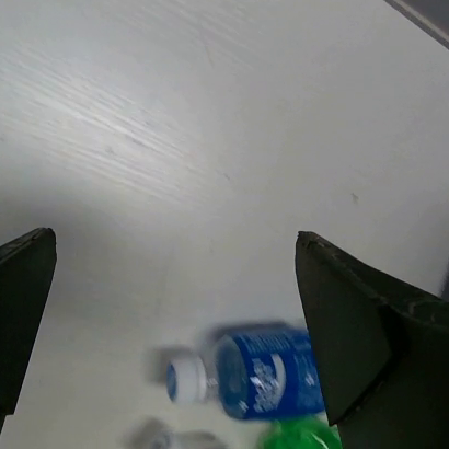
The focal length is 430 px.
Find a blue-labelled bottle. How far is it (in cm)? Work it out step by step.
Location: (258, 371)
Endpoints: (238, 330), (247, 418)
Size in pixels = √((247 - 238)² + (418 - 330)²) = 88 px
Physical size ≈ 5.9 cm
Depth = focal length · physical size / size in pixels = 430 · 5.9 / 88 = 28.8 cm
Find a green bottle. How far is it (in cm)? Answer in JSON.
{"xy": [292, 429], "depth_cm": 35.3}
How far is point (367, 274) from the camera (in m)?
0.101
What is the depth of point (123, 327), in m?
0.315
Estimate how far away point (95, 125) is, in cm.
29.8
